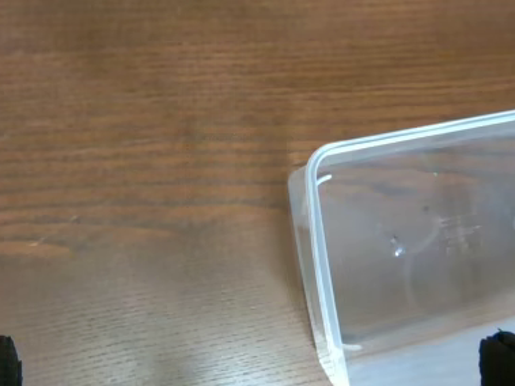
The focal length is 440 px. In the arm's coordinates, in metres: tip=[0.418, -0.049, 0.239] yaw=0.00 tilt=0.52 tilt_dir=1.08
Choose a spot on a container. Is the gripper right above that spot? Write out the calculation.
Container: at (469, 267)
Spot straight below the gripper: (180, 243)
Gap right in the picture ≈ 0.258 m
Gap up in the picture ≈ -0.025 m
Picture right, in the arm's axes = (cos(yaw), sin(yaw)) = (cos(0.00), sin(0.00)) = (1.000, 0.000)
Picture up, in the arm's axes = (-sin(yaw), cos(yaw)) = (0.000, 1.000)
Move = gap right × picture right + gap up × picture up = 0.258 × (1.000, 0.000) + (-0.025) × (0.000, 1.000) = (0.258, -0.025) m
Target = tip + move = (0.418, -0.049) + (0.258, -0.025) = (0.676, -0.074) m
Distance to move = √(0.258² + (-0.025)²) = 0.259 m
Lined up (within 0.02 m)? 0.259 ≥ 0.02, so no
